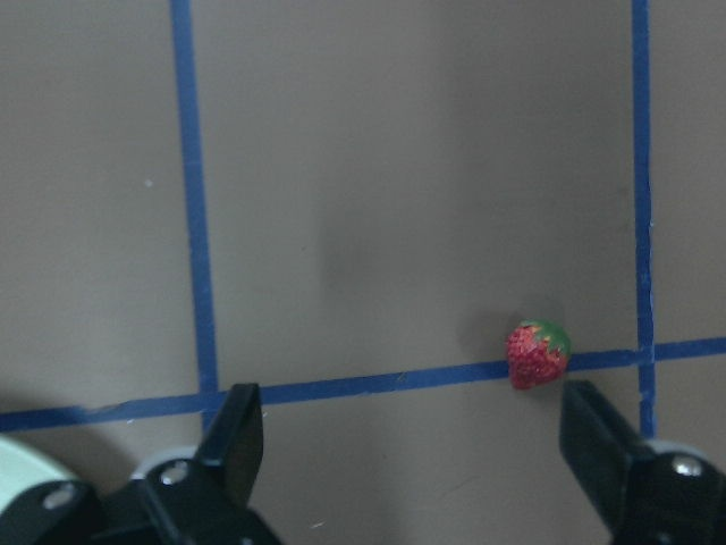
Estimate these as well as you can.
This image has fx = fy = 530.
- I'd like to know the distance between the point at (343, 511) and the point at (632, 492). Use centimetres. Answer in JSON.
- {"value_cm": 20.6}
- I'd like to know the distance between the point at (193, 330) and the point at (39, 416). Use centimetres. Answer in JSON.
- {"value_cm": 8.6}
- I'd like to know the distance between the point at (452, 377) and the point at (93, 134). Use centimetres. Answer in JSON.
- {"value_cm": 21.8}
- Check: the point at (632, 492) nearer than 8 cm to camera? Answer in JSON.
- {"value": false}
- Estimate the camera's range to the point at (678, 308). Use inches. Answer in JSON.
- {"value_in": 11.6}
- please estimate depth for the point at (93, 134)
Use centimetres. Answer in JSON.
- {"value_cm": 25.7}
